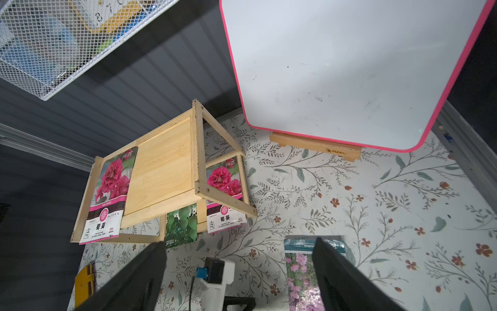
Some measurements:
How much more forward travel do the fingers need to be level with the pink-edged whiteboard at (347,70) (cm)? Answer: 25.3 cm
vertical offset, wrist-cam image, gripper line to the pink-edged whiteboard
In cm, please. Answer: 7.2 cm up
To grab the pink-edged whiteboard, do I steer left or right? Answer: Right
